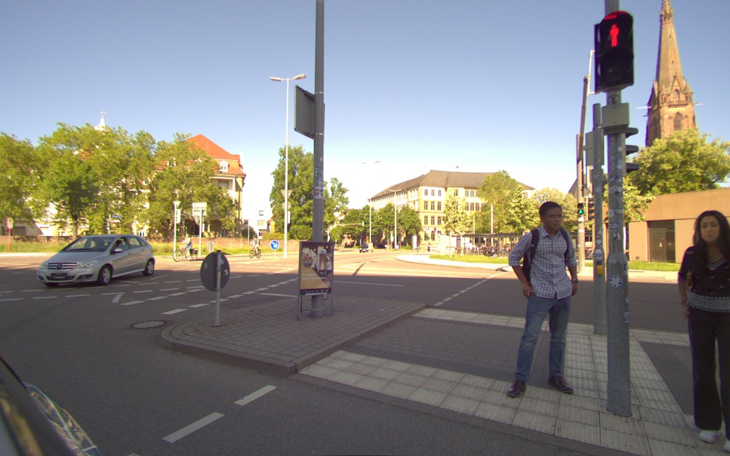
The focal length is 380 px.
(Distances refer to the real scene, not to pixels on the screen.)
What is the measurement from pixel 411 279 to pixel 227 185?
71.1m

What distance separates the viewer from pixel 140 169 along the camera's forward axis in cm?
5841

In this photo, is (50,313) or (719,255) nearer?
(719,255)

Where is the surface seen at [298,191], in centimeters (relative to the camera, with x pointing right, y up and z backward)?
(-1276, 712, -7943)

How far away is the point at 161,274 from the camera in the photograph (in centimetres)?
1571

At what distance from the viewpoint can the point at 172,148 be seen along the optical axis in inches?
2448

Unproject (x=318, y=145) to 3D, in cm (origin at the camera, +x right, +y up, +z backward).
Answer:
(-70, 135, -650)

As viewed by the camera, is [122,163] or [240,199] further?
[240,199]

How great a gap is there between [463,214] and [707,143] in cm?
5564

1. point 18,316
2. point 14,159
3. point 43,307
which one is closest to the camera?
point 18,316

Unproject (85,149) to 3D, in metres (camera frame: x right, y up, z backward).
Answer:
(-39.72, 10.85, -55.05)

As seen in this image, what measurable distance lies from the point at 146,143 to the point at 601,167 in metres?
68.0

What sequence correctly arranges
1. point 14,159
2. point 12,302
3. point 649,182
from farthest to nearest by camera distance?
point 649,182
point 14,159
point 12,302

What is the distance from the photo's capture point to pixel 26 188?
54.5m

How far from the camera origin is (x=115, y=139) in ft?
192

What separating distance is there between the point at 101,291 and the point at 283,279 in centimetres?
535

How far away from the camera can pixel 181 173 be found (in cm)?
5921

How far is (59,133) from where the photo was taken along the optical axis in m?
53.8

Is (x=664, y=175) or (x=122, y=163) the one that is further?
(x=664, y=175)

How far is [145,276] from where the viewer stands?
1503cm

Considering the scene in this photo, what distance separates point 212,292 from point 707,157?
75.9 m

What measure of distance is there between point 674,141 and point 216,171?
75.8 m

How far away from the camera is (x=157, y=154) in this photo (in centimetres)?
6244
